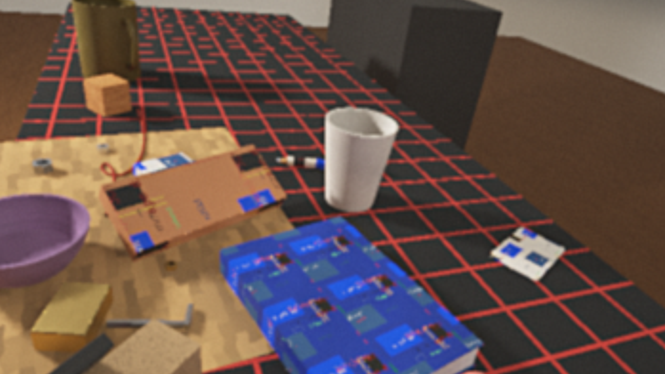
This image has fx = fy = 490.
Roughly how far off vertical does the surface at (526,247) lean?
approx. 90 deg
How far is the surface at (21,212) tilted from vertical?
approx. 26 deg
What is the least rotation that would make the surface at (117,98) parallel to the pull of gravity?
approx. 0 deg
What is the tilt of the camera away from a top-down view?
approx. 61 deg
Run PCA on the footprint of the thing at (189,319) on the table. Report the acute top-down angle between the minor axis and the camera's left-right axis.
approx. 80 deg
